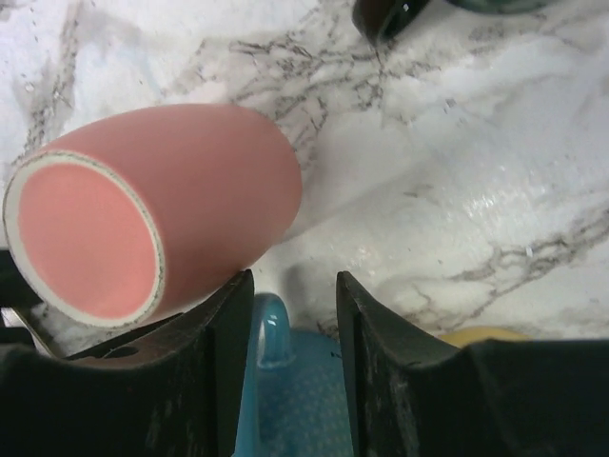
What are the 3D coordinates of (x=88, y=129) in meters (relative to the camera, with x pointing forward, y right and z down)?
(0.111, -0.066, -0.030)

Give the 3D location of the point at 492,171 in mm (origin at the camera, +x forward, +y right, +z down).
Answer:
(172, 86, -28)

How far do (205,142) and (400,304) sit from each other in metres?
0.133

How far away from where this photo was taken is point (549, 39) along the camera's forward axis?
0.152 meters

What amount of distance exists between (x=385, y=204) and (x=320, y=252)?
0.145 feet

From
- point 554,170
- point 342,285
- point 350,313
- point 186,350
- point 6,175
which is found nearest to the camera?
point 186,350

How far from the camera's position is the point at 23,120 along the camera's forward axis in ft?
0.731

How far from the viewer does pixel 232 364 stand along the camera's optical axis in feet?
0.363

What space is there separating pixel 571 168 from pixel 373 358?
0.153 meters

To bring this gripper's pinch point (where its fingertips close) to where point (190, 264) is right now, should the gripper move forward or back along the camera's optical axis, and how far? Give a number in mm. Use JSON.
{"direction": "back", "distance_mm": 35}

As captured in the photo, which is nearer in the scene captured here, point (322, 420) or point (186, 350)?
point (186, 350)

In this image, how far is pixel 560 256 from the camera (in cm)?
17.6

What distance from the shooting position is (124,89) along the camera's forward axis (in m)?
0.201

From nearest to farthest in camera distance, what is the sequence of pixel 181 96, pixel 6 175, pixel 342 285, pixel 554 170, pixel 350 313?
pixel 350 313 < pixel 342 285 < pixel 554 170 < pixel 181 96 < pixel 6 175

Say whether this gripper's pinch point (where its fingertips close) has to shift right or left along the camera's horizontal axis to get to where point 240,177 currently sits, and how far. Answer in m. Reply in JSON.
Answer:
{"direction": "left", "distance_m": 0.019}

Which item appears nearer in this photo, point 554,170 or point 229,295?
point 229,295

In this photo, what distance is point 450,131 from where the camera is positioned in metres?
0.171

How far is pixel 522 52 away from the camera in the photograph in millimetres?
155

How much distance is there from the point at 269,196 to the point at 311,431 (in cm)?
10.5

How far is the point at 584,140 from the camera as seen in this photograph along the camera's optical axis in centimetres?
15.9

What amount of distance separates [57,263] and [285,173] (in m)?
0.096

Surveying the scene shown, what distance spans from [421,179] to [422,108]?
0.033m

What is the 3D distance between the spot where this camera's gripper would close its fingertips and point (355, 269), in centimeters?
6.2

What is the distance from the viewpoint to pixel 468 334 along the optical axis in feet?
0.636

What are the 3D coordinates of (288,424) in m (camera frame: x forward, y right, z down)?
(0.163, -0.008, 0.085)

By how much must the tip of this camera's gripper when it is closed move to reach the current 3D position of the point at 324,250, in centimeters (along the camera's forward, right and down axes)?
(5.4, 1.5, -0.9)
